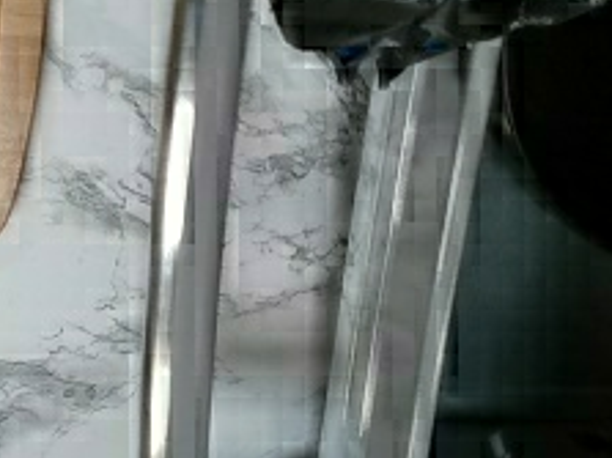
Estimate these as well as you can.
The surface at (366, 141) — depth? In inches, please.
The camera is 14.9 inches from the surface at (366, 141).

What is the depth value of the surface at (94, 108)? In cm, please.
That's 33.8 centimeters.

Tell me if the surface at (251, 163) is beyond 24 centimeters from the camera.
yes

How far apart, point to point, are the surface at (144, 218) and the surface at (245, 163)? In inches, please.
That's roughly 2.0 inches.

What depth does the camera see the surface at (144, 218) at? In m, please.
About 0.355 meters from the camera.

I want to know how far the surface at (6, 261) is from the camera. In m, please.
Approximately 0.341 meters.

